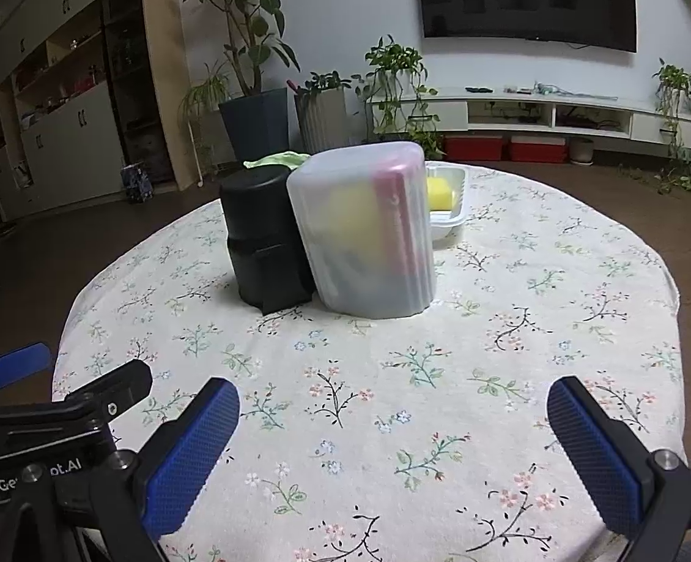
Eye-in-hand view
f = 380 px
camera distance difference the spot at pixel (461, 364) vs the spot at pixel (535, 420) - 0.2 feet
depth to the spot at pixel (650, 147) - 5.5 feet
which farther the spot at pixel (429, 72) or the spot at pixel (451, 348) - the spot at pixel (429, 72)
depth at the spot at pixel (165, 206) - 7.4 feet
